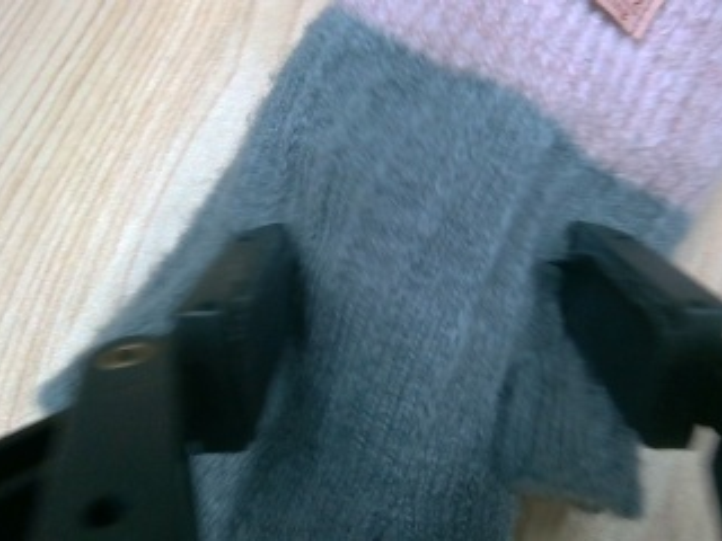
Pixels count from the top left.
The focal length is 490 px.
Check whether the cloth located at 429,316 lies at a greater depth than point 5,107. Nope.
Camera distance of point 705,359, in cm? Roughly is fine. Approx. 6 centimetres.
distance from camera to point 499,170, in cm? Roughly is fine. Approx. 10 centimetres.
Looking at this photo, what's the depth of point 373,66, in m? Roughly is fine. Approx. 0.11 metres.
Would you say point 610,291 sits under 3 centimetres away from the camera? Nope.
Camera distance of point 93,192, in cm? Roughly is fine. Approx. 13 centimetres.
